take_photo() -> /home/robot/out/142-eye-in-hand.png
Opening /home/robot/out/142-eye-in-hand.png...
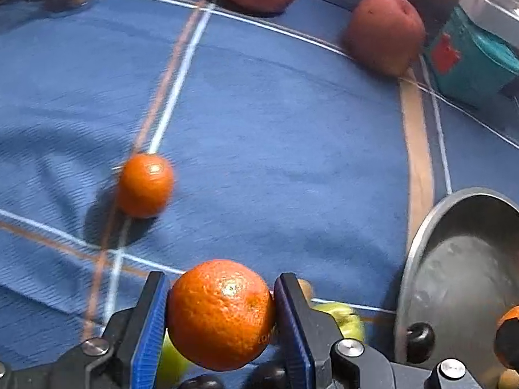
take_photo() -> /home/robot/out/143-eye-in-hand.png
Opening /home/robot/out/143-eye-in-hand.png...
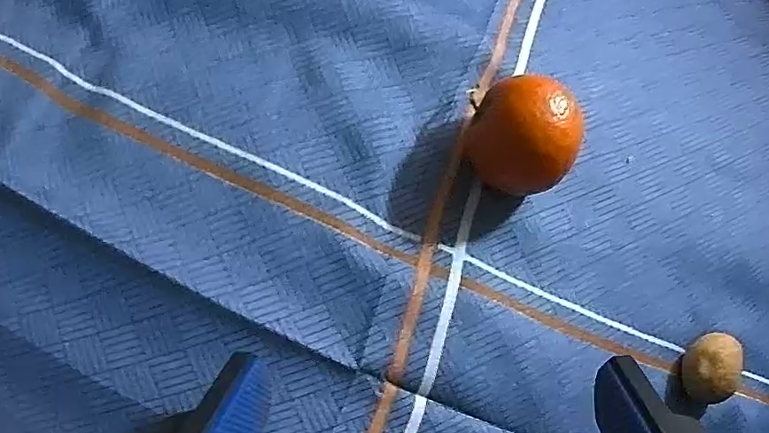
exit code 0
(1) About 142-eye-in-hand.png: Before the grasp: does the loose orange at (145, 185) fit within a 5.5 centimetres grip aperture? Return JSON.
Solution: {"result": true}
